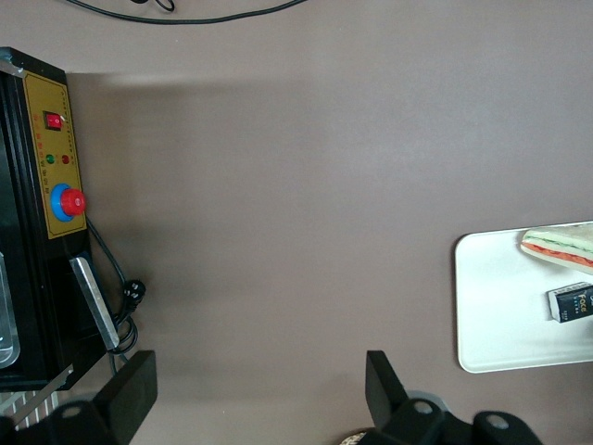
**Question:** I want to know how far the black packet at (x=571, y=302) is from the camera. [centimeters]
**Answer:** 60.4 cm

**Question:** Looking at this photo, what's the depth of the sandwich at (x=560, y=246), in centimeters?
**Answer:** 54.8 cm

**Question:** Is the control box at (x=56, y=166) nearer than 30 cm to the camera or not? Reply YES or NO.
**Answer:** NO

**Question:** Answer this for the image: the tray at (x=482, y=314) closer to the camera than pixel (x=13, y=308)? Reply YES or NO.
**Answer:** NO

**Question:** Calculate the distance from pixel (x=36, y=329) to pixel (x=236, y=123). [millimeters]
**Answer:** 393 mm

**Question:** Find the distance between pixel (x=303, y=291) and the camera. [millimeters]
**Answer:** 615 mm

